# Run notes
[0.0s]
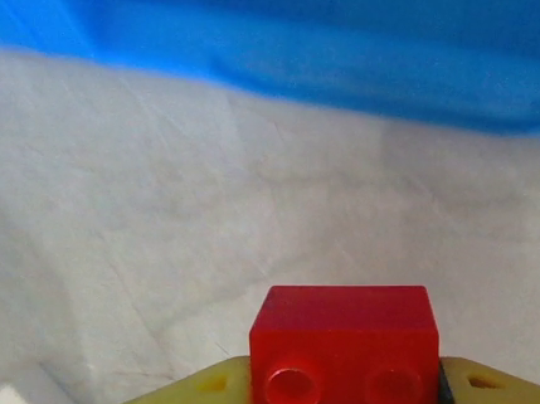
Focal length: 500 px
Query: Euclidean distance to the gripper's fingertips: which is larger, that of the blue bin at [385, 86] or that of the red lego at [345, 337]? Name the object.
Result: blue bin
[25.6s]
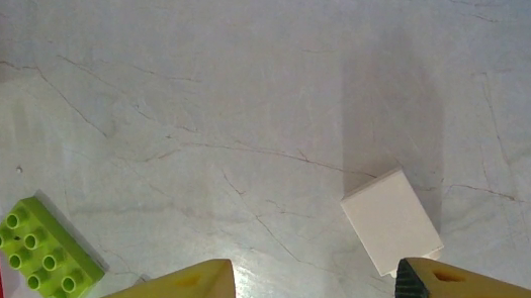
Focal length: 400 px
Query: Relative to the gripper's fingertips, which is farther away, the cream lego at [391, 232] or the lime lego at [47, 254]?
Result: lime lego
